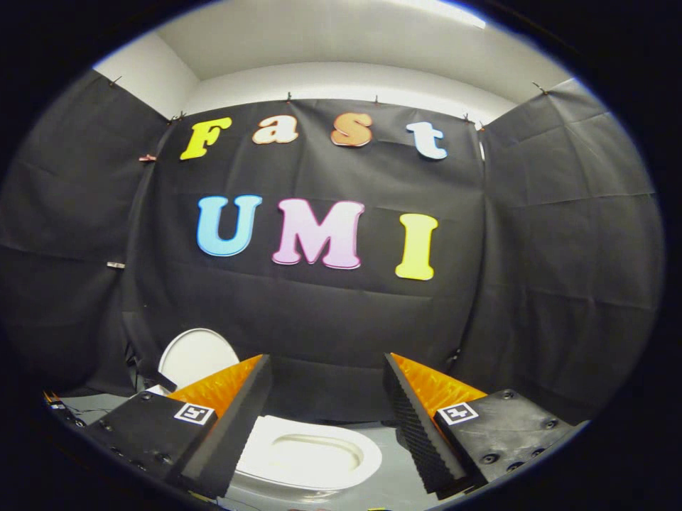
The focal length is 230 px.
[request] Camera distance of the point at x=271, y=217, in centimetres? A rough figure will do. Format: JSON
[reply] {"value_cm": 98}
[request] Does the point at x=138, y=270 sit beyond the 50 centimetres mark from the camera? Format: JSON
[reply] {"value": true}
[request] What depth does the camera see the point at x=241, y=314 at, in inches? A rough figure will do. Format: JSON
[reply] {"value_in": 36}
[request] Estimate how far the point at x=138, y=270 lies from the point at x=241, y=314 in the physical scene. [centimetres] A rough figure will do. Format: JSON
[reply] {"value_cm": 75}
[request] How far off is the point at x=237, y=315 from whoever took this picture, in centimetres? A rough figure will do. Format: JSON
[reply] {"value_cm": 93}
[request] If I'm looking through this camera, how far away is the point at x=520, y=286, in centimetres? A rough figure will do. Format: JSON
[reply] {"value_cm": 73}
